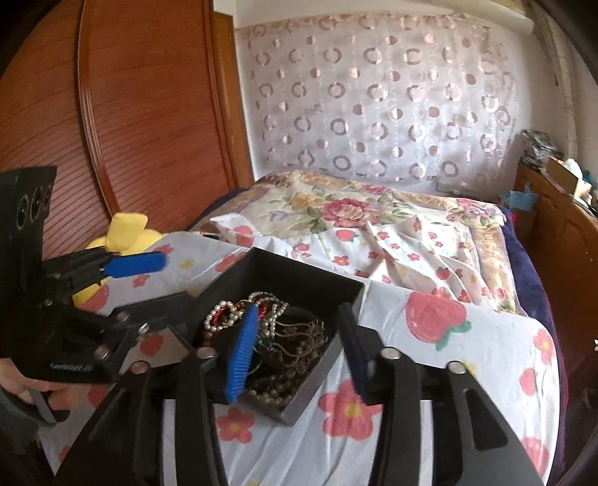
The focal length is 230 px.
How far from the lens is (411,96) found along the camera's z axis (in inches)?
50.65

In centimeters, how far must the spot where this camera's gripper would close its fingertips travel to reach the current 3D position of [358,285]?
8.0

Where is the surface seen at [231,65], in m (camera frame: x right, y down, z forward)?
(-0.609, -1.709, 1.526)

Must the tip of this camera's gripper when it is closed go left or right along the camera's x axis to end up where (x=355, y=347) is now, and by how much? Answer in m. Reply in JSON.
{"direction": "right", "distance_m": 0.021}

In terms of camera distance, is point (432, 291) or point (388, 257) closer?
point (432, 291)

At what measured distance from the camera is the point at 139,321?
3.81 inches

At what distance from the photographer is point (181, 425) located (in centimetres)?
4.1

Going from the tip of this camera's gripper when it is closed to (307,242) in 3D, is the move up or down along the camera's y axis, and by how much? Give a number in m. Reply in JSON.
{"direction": "up", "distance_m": 0.071}

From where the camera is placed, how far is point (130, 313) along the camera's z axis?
0.314 feet

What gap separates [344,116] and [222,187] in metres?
1.16

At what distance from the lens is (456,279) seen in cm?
56.1

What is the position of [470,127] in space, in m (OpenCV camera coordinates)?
(1.320, -0.951, 1.192)

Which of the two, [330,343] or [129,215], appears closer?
[330,343]

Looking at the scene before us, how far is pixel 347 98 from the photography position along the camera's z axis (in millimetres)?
1508

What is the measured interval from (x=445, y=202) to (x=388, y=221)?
40.1 centimetres

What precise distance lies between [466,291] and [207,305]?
637 mm

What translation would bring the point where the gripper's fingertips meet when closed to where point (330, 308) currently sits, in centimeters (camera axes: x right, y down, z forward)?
(3.0, 1.8, 8.8)

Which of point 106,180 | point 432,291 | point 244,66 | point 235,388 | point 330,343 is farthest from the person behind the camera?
point 244,66

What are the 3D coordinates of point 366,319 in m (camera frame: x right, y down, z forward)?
(0.072, 0.070, 0.228)

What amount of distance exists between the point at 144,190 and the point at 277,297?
840 millimetres

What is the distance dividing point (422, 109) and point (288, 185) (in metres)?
1.24

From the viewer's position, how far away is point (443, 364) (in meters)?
0.17

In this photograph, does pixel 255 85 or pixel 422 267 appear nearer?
pixel 422 267

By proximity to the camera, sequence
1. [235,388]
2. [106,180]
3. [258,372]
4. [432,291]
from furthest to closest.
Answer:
1. [106,180]
2. [432,291]
3. [258,372]
4. [235,388]

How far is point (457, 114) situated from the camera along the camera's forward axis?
119.3 cm

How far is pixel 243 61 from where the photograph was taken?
1.55m

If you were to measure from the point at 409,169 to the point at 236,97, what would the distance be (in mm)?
1669
